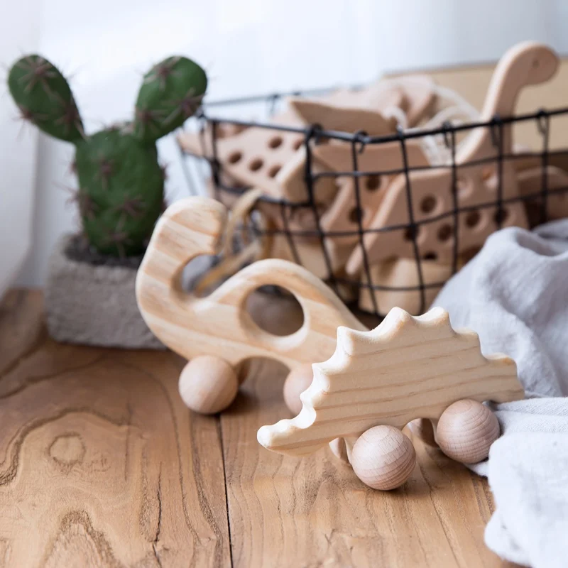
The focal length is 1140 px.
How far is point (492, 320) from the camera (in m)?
0.61
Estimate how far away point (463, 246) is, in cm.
70.8
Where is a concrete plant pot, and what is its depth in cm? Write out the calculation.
Position in the image: (94, 299)
Endpoints: (52, 252), (152, 348)
Size in the image = sqrt((152 - 52)^2 + (348 - 252)^2) = 139 px
Real size: about 8.7 cm
Distance from the camera = focal length * real size / size in the image = 1140 * 8.7 / 139 = 71.4 cm
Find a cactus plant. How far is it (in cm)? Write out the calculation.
Position in the image: (113, 148)
Endpoints: (40, 56), (143, 250)
Size in the image = sqrt((143 - 40)^2 + (250 - 56)^2) = 220 px
Real size: about 13.2 cm
Distance from the camera = focal length * real size / size in the image = 1140 * 13.2 / 220 = 68.4 cm
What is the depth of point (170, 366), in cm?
69.1
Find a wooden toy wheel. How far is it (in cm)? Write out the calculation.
Position in the image: (383, 458)
Endpoints: (367, 430), (400, 485)
Size in the image = sqrt((400 - 367)^2 + (485 - 430)^2) = 64 px
Real size: about 3.0 cm
Distance from the camera = focal length * real size / size in the image = 1140 * 3.0 / 64 = 53.4 cm
